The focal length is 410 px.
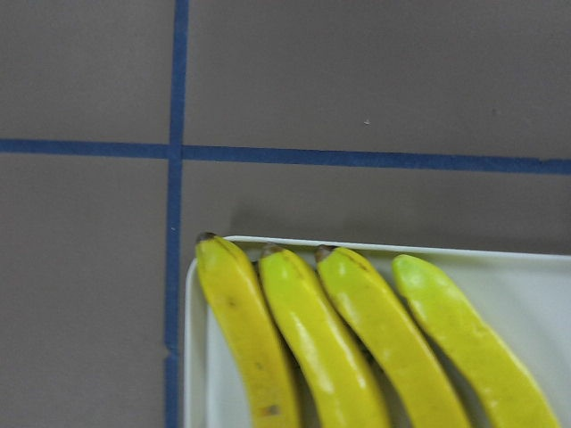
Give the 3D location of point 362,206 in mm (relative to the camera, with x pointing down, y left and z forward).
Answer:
(-7, -50, 270)

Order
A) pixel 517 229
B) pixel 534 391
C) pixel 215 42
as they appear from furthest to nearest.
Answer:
pixel 215 42 > pixel 517 229 > pixel 534 391

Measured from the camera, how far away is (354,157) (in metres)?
0.270

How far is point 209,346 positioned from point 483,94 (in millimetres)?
242

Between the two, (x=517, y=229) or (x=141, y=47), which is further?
(x=141, y=47)

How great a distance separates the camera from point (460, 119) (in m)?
0.262

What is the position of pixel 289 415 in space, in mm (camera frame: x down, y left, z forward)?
(114, -2, 239)

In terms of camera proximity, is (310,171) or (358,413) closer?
(358,413)

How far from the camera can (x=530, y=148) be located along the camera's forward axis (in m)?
0.257

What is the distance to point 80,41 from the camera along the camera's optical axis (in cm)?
29.2

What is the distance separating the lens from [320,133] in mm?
273

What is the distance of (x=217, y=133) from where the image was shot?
0.281 m

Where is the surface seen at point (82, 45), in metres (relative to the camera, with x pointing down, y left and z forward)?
(-0.121, 0.144, 0.292)

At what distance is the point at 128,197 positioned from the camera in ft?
0.948

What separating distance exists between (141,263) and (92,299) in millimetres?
45

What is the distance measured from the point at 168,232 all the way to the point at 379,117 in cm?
16.1

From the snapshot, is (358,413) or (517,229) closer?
(358,413)

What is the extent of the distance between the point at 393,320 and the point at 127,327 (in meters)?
0.181

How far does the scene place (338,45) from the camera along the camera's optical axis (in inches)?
10.66

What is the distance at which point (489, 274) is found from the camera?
0.260 meters

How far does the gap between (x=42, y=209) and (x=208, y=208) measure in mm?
123

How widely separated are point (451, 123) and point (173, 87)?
0.607ft

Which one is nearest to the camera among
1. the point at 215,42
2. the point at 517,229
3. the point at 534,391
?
the point at 534,391
